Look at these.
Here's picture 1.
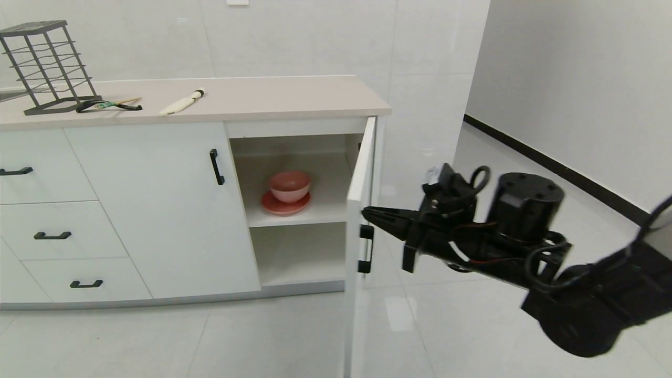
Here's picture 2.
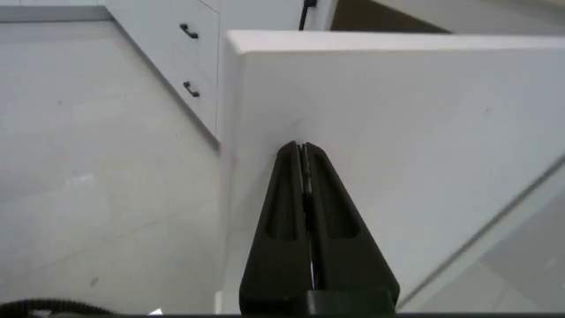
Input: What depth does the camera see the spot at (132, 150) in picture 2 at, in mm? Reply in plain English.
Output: Somewhere near 1117 mm.
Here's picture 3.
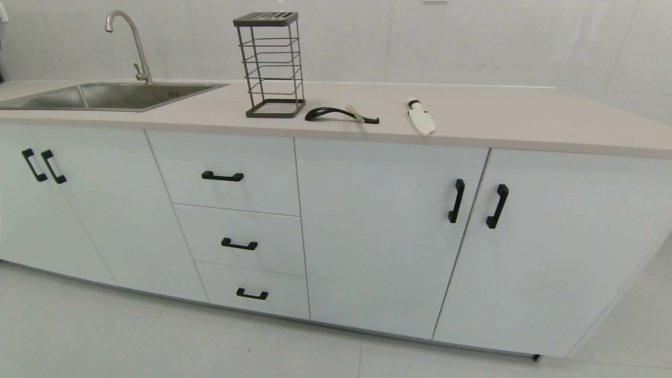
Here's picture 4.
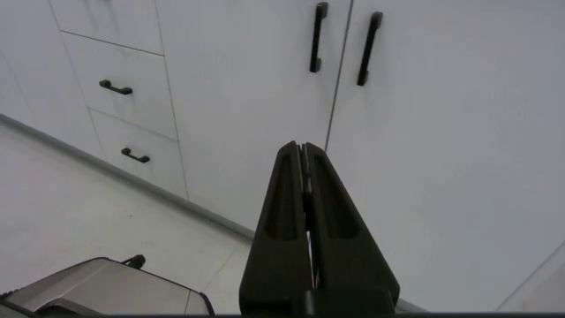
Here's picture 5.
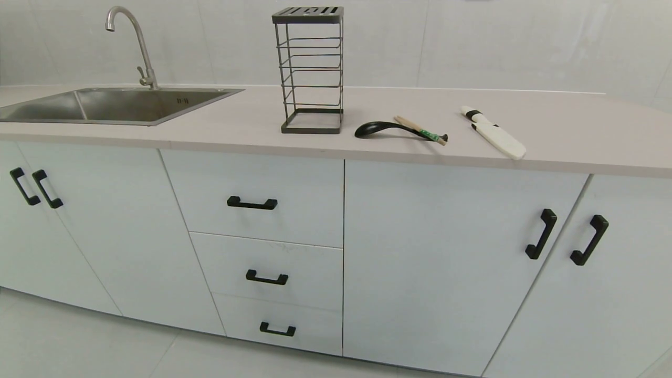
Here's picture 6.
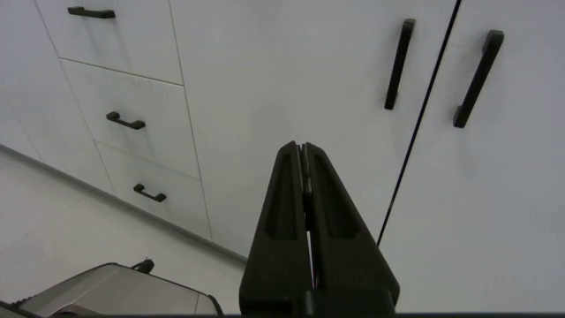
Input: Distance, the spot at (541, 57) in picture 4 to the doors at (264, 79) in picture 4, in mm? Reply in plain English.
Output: 407 mm or so.
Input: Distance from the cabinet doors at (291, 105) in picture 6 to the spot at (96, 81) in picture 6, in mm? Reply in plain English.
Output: My estimate is 477 mm.
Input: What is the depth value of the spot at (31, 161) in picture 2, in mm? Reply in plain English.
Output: I'd say 1017 mm.
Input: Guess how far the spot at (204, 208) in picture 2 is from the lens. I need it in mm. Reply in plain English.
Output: Approximately 967 mm.
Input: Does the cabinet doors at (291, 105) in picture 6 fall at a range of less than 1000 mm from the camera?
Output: Yes
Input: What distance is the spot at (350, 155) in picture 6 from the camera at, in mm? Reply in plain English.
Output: Around 453 mm.
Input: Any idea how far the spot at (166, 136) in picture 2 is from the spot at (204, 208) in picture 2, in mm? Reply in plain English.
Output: About 415 mm apart.
